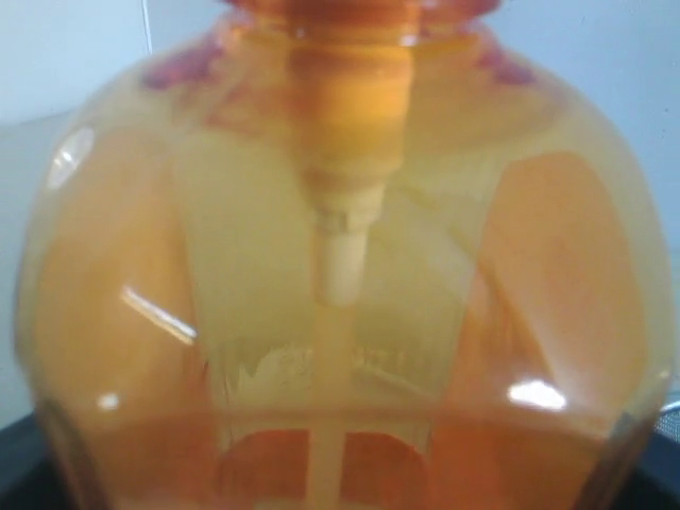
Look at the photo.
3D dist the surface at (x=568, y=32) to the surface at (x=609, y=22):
30 mm
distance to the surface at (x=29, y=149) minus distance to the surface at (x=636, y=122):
138 mm
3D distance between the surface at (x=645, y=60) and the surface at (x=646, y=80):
16 mm
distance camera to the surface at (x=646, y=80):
420 mm
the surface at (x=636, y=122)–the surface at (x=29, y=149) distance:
597 mm
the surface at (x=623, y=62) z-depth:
424 mm
